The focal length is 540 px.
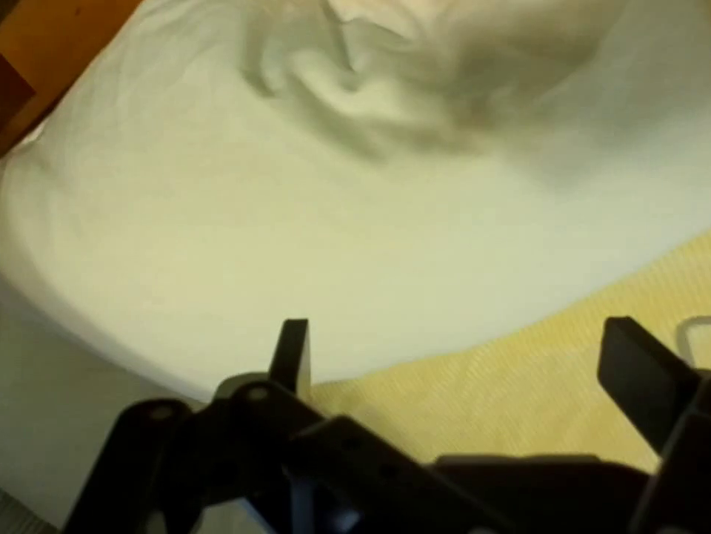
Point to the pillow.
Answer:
(324, 237)

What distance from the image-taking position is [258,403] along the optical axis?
112mm

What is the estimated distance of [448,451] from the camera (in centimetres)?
78.4

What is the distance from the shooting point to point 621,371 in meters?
0.148

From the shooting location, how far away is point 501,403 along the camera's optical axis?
705 millimetres

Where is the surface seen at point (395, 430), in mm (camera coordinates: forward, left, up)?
(784, -58, -236)

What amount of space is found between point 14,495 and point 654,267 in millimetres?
1276

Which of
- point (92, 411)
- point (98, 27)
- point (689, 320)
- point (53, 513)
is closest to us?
point (98, 27)

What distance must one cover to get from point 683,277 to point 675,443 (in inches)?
21.26

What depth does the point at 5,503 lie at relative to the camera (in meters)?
1.175

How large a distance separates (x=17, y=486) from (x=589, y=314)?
3.811 ft

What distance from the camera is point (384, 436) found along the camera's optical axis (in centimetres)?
79.6

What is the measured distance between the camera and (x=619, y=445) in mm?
698

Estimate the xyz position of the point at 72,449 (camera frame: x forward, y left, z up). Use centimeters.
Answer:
(97.4, 50.7, -32.7)

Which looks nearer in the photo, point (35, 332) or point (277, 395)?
point (277, 395)

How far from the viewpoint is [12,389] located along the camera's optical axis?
0.901 meters

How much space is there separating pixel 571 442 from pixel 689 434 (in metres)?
0.695

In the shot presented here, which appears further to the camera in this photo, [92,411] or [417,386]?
[92,411]
